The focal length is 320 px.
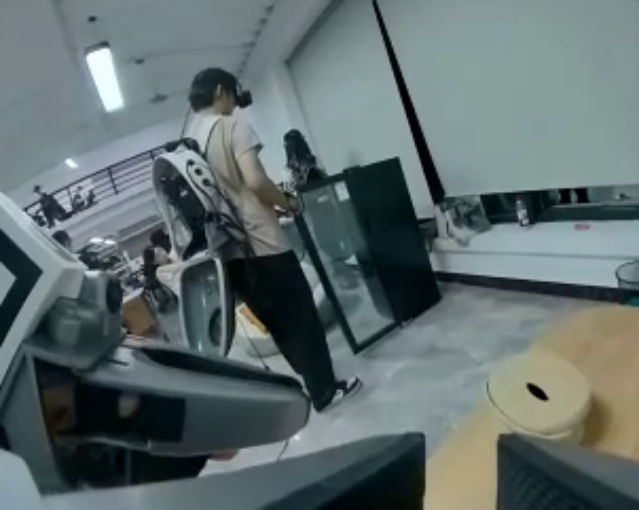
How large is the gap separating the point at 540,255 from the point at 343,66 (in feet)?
8.265

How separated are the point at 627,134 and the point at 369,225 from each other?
1.491 meters

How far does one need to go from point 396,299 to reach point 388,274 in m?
0.181

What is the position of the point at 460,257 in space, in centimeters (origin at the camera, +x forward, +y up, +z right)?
(212.6, -0.5, 99.2)

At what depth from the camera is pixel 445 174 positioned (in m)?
2.279

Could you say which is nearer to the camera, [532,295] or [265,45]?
[532,295]

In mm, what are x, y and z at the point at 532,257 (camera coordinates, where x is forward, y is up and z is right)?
(1552, 6, 1208)

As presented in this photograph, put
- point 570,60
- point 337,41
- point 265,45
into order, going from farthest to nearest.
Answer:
point 265,45 → point 337,41 → point 570,60

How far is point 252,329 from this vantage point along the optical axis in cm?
261.7

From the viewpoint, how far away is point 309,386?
1614mm

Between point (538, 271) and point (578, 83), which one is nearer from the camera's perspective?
point (578, 83)

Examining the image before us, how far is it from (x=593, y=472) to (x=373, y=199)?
1.937m

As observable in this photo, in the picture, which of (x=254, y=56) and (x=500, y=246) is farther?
(x=254, y=56)

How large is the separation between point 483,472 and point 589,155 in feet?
5.189

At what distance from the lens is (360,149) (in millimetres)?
3173

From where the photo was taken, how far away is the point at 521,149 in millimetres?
1561

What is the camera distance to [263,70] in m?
4.089

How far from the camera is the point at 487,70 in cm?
157.7

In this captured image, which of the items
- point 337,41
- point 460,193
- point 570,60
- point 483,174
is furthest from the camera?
point 337,41

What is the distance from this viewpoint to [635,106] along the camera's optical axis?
2.856 ft

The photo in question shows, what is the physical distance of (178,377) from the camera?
0.145 metres

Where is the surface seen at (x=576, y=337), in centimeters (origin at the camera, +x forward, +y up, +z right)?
(58.2, -20.4, 61.2)

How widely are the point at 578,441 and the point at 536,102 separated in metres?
1.709
